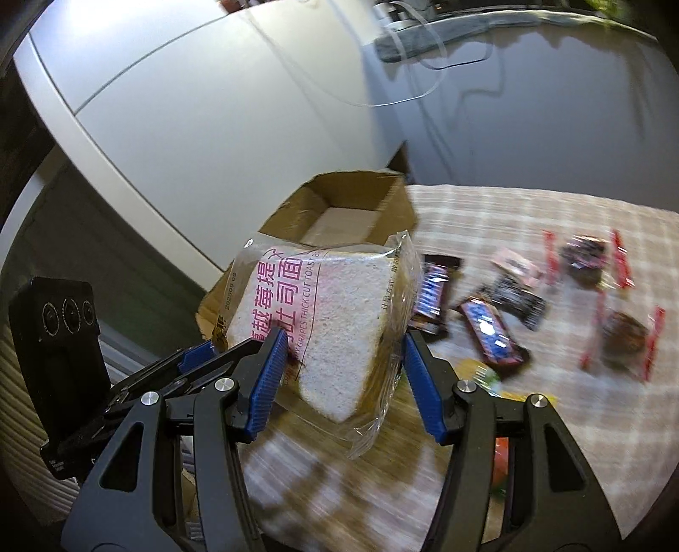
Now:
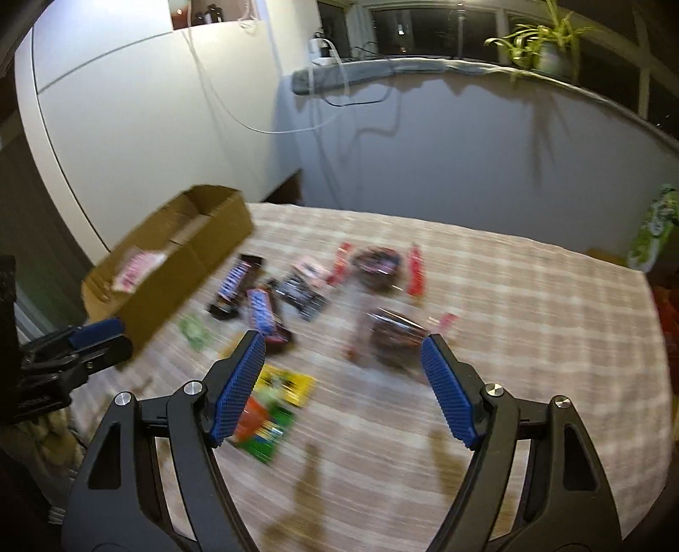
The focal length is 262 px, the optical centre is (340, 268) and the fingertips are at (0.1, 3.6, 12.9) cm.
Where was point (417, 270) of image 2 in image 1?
[622, 260]
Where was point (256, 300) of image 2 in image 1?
[479, 317]
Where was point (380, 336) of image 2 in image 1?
[617, 340]
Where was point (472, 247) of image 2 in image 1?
[643, 226]
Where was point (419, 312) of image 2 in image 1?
[625, 306]
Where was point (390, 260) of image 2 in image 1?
[601, 251]
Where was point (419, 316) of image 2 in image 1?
[629, 310]
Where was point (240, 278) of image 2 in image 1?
[440, 287]
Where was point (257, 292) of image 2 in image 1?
[476, 305]
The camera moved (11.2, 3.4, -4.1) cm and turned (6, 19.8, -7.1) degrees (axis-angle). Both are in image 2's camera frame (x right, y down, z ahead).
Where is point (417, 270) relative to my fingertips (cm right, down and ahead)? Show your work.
Match in image 1: (622, 260)
Lens distortion: too large to triangulate
Estimated depth ≈ 23.2 cm
Right of the camera ≈ 7.0 cm
Down from the camera ≈ 0.2 cm
From the fingertips = (right, down, depth) − fingertips = (7.0, 0.2, 23.2) − (0.1, 3.6, 12.9) = (6.9, -3.4, 10.3) cm
Between the fingers? no
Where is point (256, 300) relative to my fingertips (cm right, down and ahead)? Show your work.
Match in image 1: (479, 317)
Lens distortion: too large to triangulate
Estimated depth ≈ 23.8 cm
Right of the camera ≈ -8.0 cm
Down from the camera ≈ 3.1 cm
From the fingertips = (right, down, depth) − fingertips = (-8.0, 3.1, 23.8) − (0.1, 3.6, 12.9) = (-8.1, -0.5, 10.9) cm
Between the fingers? no
